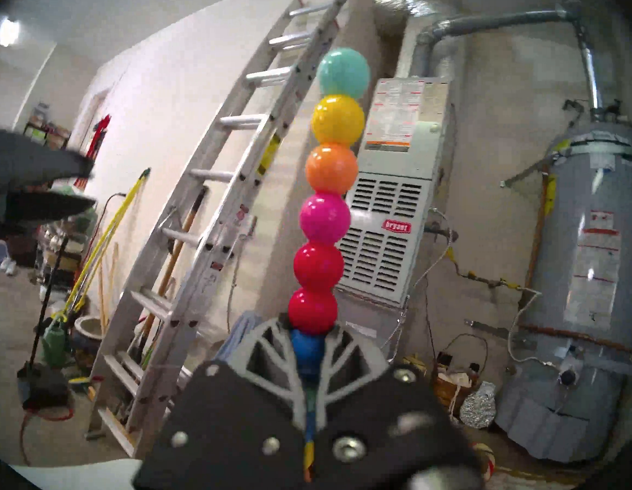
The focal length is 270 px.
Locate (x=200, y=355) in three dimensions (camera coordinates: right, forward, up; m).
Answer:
(-0.541, 1.188, -0.521)

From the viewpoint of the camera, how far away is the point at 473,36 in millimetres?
1774

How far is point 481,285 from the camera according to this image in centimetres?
150.5

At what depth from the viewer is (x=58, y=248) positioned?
2.017m

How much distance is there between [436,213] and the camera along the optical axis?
104.1 cm

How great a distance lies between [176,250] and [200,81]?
1.321m

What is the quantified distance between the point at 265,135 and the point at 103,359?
3.923 ft

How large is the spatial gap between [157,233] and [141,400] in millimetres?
682

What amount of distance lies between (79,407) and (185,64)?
2.594 metres

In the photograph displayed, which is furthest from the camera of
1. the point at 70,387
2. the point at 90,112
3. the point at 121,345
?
the point at 90,112

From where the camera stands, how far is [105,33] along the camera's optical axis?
266.2 centimetres

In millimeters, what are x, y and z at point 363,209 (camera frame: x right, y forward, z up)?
(205, 1131, 155)

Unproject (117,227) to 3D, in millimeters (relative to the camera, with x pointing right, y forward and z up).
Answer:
(-1625, 1983, 147)

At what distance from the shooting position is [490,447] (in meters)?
0.873

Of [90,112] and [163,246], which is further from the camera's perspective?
[90,112]

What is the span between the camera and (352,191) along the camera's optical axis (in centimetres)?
117.0

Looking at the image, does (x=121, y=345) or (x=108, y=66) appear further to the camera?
(x=108, y=66)

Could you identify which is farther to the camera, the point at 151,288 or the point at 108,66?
the point at 108,66

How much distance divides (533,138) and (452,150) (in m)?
0.818

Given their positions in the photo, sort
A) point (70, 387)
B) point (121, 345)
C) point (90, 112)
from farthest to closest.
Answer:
point (90, 112) > point (70, 387) > point (121, 345)

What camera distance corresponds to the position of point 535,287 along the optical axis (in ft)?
3.486

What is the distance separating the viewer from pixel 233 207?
102.2 centimetres

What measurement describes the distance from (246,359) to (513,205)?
189.4cm
